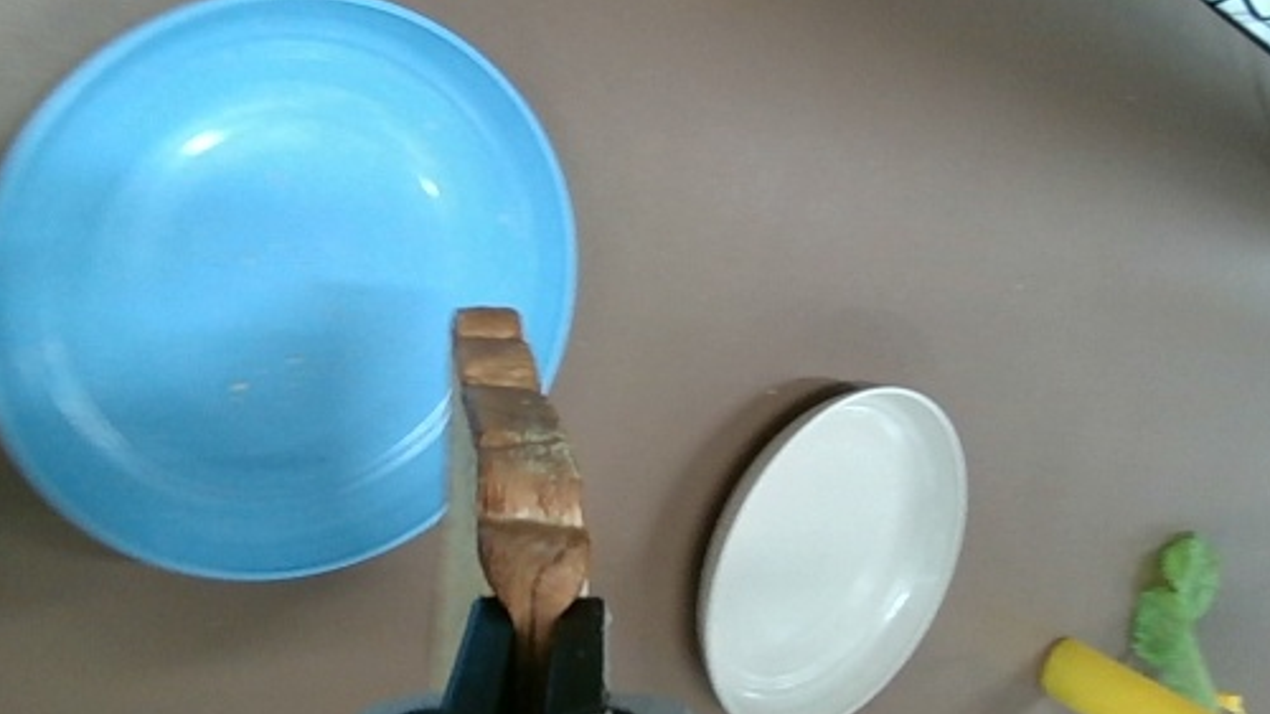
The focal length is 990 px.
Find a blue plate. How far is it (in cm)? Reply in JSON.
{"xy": [242, 222], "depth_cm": 33.2}
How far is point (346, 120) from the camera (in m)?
0.345
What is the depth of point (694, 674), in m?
0.523
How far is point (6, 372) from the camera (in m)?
0.293
